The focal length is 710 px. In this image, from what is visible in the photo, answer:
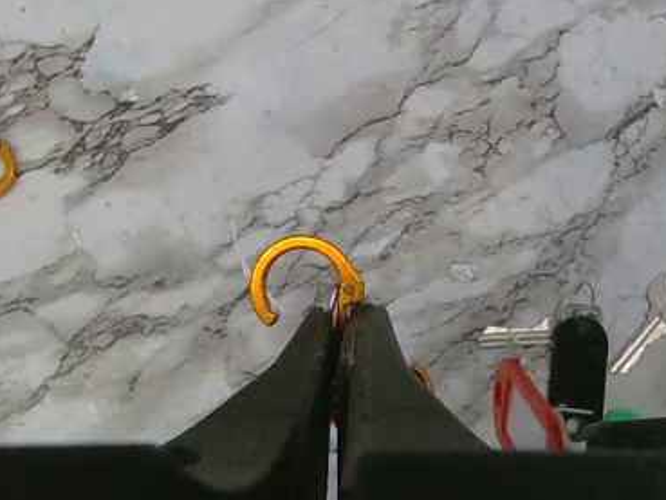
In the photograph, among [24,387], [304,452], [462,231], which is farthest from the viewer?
[462,231]

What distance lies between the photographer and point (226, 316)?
0.27 meters

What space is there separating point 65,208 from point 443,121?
0.15m

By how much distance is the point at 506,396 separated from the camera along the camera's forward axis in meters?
0.27

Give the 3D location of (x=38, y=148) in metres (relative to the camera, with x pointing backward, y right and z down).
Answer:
(-0.272, -0.111, -0.038)

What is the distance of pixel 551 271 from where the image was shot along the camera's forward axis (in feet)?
0.93

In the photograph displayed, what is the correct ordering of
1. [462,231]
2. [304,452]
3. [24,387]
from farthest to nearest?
[462,231] → [24,387] → [304,452]

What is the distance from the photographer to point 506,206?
286 millimetres

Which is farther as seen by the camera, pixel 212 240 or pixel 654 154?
pixel 654 154

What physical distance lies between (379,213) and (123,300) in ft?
0.34

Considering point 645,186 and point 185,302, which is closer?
point 185,302

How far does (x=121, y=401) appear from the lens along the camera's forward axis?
259 mm

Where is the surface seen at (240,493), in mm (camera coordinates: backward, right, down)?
(-44, -6, 15)

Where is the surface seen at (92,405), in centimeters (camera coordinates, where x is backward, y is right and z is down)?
(-25.8, -8.5, 5.5)

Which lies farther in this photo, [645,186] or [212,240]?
[645,186]

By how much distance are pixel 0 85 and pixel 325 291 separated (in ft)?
0.48

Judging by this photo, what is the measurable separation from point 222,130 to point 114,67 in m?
0.05

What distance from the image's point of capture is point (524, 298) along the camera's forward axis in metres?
0.28

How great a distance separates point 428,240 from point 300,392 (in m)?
0.19

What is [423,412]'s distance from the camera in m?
0.09

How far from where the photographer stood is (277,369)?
0.11 m

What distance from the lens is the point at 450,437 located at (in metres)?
0.08

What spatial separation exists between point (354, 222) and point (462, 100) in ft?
0.23
